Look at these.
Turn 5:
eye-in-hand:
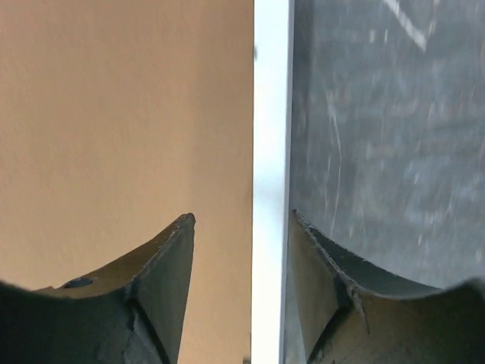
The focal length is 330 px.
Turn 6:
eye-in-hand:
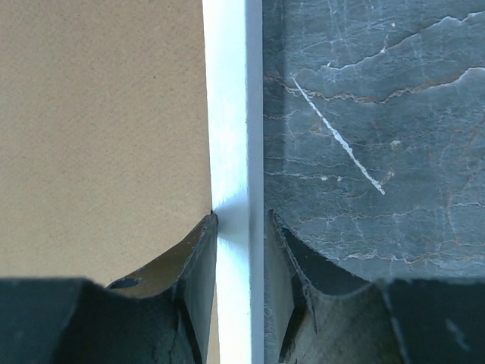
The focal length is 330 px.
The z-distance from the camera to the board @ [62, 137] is 18.3 centimetres.
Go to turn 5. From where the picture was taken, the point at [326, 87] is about 18.9 centimetres away.
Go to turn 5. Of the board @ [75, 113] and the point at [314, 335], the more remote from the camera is the board @ [75, 113].
